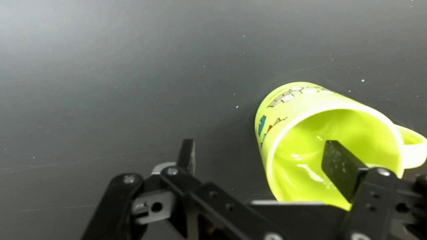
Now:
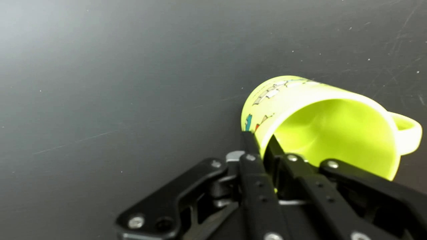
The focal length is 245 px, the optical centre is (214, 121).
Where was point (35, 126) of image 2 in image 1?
[22, 187]
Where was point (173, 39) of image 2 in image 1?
[172, 135]
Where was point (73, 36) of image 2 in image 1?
[74, 116]
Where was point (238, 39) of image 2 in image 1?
[235, 146]
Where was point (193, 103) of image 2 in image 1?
hidden
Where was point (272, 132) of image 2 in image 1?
moved
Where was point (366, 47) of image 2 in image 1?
hidden
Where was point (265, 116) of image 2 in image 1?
moved
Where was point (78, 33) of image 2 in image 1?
[79, 114]
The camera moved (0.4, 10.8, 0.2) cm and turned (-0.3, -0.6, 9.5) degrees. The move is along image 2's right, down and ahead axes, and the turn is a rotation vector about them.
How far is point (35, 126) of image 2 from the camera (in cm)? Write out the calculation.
Match in image 1: (22, 187)
Lens distortion: small
With the camera's turn undone = (22, 187) rotated by (0.3, 0.6, -9.5) degrees = (40, 215)
Disparity in y = 215 - 126 = 89 px
Pixels from centre = 215 - 121 = 94 px
Depth = (focal length * move down - pixels from centre * move ahead) / disparity = (245 * 10.8 - 94 * 0.2) / 89 = (2646 - 18.8) / 89 = 2627.2 / 89 = 29.5 cm
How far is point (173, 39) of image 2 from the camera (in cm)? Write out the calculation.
Match in image 1: (172, 135)
Lens distortion: small
With the camera's turn undone = (172, 135) rotated by (0.3, 0.6, -9.5) degrees = (177, 140)
Disparity in y = 140 - 39 = 101 px
Pixels from centre = 140 - 121 = 19 px
Depth = (focal length * move down - pixels from centre * move ahead) / disparity = (245 * 10.8 - 19 * 0.2) / 101 = (2646 - 3.8) / 101 = 2642.2 / 101 = 26.2 cm
